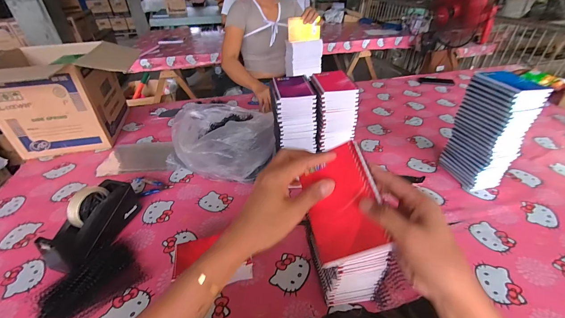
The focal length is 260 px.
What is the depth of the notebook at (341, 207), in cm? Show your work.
Endpoints: (333, 148), (361, 252)
True span ≈ 12.5 cm
Span in pixels = √((361 − 333)² + (252 − 148)²) = 108 px
Depth = focal length × true span / span in pixels = 260 × 12.5 / 108 = 30.1 cm
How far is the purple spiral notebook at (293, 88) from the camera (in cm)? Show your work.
Endpoints: (271, 90), (312, 87)
True span ≈ 9.8 cm
Span in pixels = √((312 − 271)² + (90 − 87)²) = 41 px
Depth = focal length × true span / span in pixels = 260 × 9.8 / 41 = 62.1 cm
